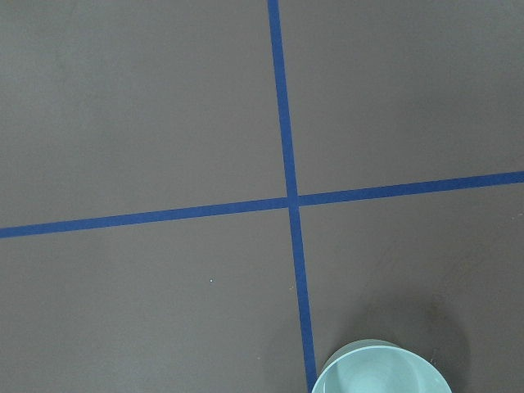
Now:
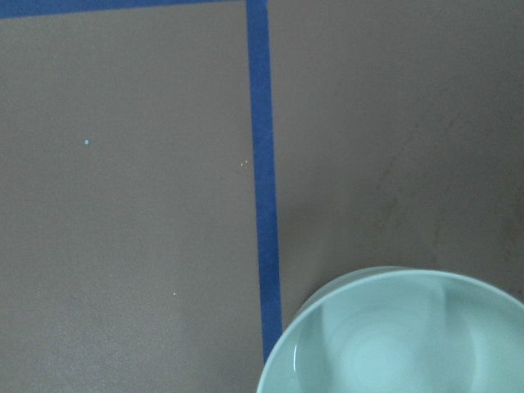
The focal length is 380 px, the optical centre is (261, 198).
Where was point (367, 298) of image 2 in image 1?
[360, 356]
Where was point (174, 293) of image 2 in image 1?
[258, 358]
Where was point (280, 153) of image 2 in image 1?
[310, 282]
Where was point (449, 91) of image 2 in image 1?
[393, 248]
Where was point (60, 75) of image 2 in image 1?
[196, 247]
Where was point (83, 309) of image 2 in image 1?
[209, 369]
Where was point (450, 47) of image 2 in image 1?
[391, 226]
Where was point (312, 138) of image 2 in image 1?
[325, 274]
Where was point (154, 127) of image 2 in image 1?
[244, 271]
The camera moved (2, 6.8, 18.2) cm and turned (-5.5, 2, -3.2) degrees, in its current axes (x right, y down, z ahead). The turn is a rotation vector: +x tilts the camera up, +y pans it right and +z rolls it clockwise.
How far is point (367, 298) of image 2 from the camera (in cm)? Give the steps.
In image 1: (360, 356)
Lens distortion: small
Without the rotation = (360, 356) rotated by (5.5, -2, 3.2) degrees = (335, 318)
Shift in x = 335 - 367 = -32 px
Pixels from centre = 335 - 261 = 74 px
Depth = (focal length * move right - pixels from centre * move ahead) / shift = (380 * 2 - 74 * 18.2) / (-32) = (760 - 1346.8) / (-32) = -586.8 / (-32) = 18.3 cm
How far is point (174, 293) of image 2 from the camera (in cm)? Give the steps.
In image 1: (258, 358)
Lens distortion: small
Without the rotation = (258, 358) rotated by (5.5, -2, 3.2) degrees = (237, 316)
Shift in x = 237 - 174 = 63 px
Pixels from centre = 237 - 261 = -24 px
Depth = (focal length * move right - pixels from centre * move ahead) / shift = (380 * 2 - (-24) * 18.2) / 63 = (760 - (-436.8)) / 63 = 1196.8 / 63 = 19.0 cm
